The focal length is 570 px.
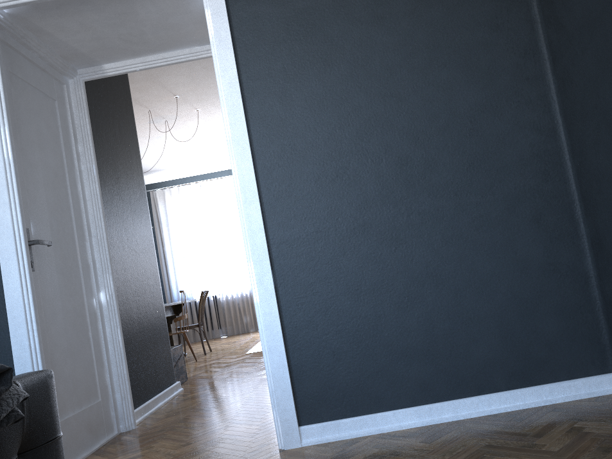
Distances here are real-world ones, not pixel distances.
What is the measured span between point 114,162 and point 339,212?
2.23m

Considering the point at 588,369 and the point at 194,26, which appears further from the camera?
the point at 194,26

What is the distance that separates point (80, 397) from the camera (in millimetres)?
3007

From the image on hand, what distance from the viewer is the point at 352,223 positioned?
8.17 ft

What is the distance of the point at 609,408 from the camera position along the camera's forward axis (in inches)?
85.0

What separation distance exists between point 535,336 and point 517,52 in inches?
48.9

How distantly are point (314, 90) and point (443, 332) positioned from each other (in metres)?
1.20

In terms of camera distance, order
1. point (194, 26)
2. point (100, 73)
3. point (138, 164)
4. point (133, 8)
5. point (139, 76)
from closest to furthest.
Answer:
1. point (133, 8)
2. point (194, 26)
3. point (100, 73)
4. point (138, 164)
5. point (139, 76)

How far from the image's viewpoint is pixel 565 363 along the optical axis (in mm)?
2391

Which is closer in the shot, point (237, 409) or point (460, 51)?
point (460, 51)

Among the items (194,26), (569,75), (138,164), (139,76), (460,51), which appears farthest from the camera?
(139,76)

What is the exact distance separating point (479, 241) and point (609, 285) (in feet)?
1.78

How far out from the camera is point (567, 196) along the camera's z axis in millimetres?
2451

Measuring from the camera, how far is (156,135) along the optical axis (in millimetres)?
7764

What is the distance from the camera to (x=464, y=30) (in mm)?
2536

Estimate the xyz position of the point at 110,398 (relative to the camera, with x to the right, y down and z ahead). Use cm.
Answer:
(-115, 99, 333)

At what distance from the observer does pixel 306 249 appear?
2488 mm

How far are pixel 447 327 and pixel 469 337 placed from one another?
10 centimetres

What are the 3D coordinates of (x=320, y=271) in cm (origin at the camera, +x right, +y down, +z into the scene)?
(6, 18, 248)

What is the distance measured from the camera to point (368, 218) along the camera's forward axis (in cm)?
249

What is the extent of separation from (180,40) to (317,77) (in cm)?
127

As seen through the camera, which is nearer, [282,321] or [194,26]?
[282,321]

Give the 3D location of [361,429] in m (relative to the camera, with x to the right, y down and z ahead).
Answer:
(0.23, 0.85, 2.40)
